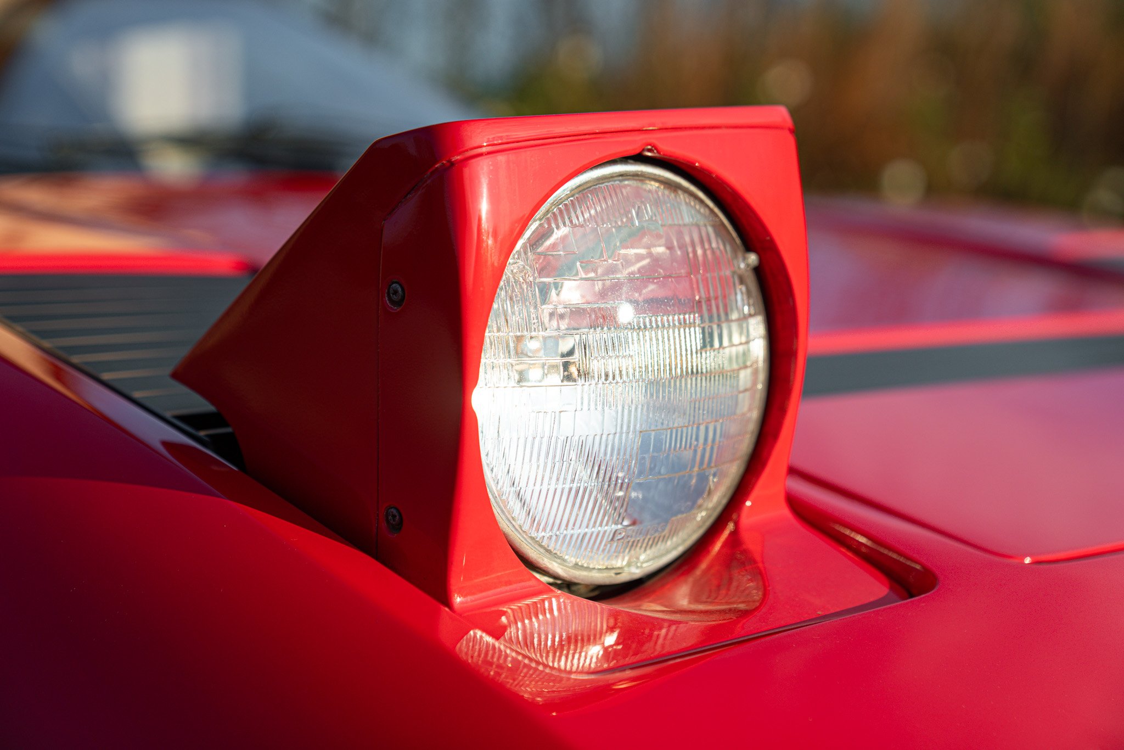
### How long would the round headlight lens at x=620, y=373 be if I held it up to a ruler?
0.173 meters

